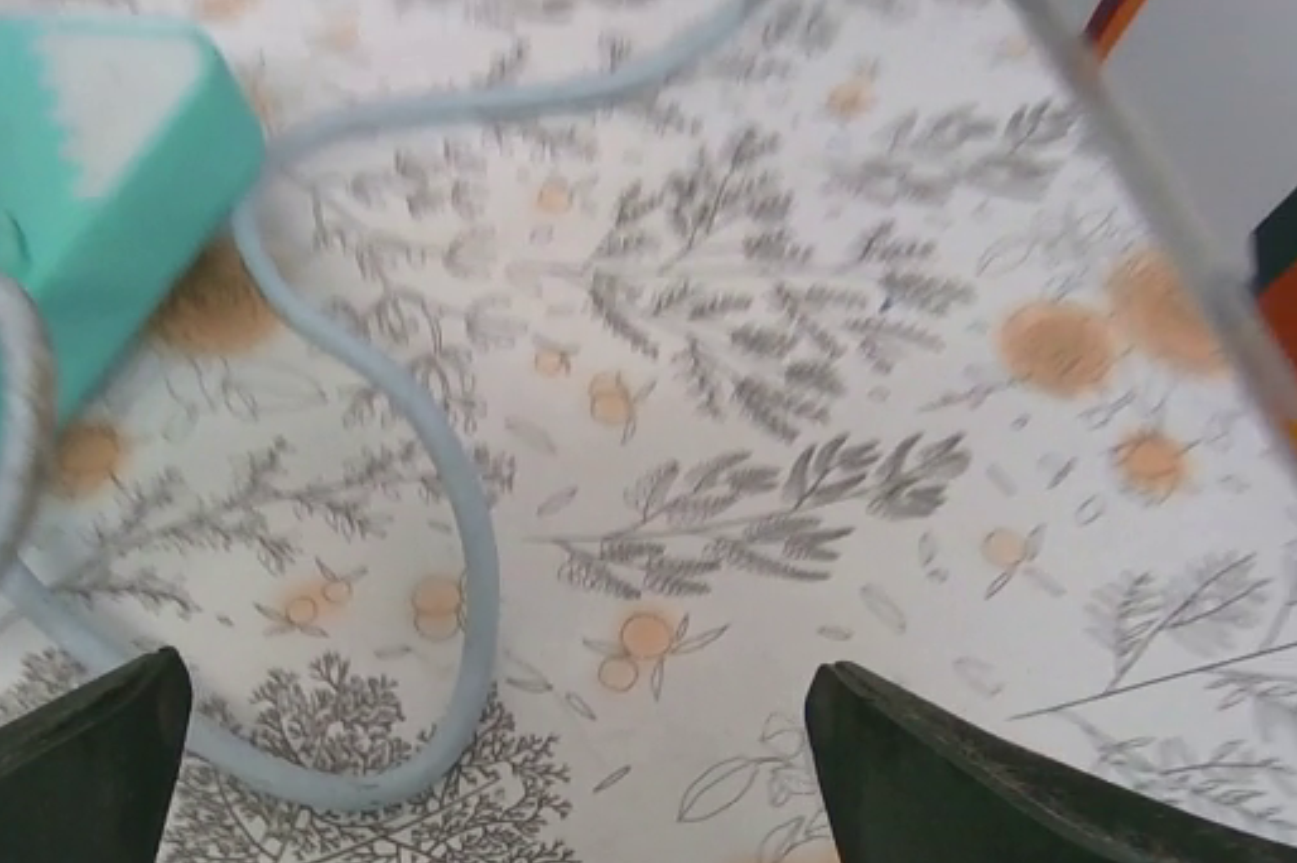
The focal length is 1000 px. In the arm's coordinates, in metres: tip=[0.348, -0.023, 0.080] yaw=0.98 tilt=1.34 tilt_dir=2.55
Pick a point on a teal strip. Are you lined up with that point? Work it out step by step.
Teal strip: at (46, 160)
Where the gripper would land if lowered straight down: (497, 790)
Gap right in the picture ≈ -0.100 m
Gap up in the picture ≈ 0.126 m
Picture right, in the arm's axes = (cos(yaw), sin(yaw)) = (cos(0.98), sin(0.98)) = (0.557, 0.830)
Picture up, in the arm's axes = (-sin(yaw), cos(yaw)) = (-0.830, 0.557)
Move = gap right × picture right + gap up × picture up = -0.100 × (0.557, 0.830) + 0.126 × (-0.830, 0.557) = (-0.160, -0.013) m
Goal = tip + move = (0.348, -0.023) + (-0.160, -0.013) = (0.188, -0.036) m
Distance to move = √((-0.160)² + (-0.013)²) = 0.161 m
Lined up (within 0.02 m)? 0.161 ≥ 0.02, so no
